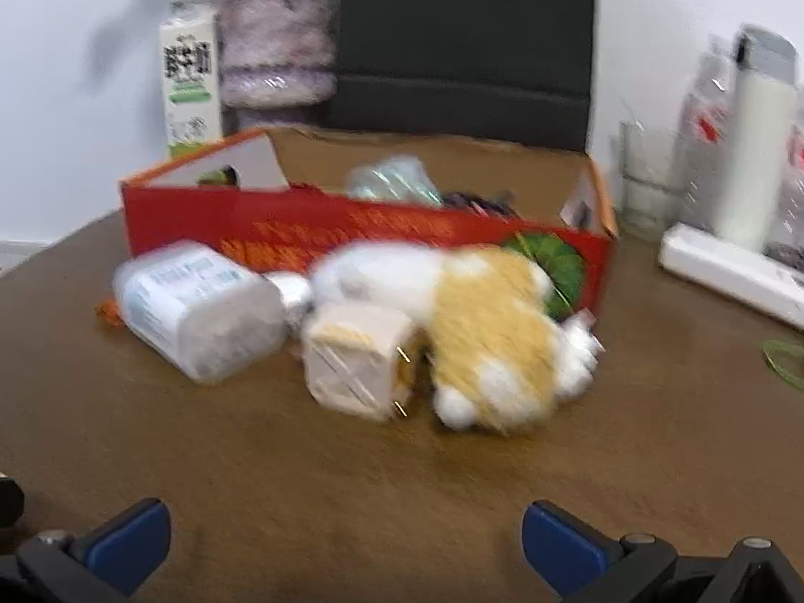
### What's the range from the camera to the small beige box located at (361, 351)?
The depth of the small beige box located at (361, 351) is 9.1 in.

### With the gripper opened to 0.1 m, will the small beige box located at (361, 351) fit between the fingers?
Yes

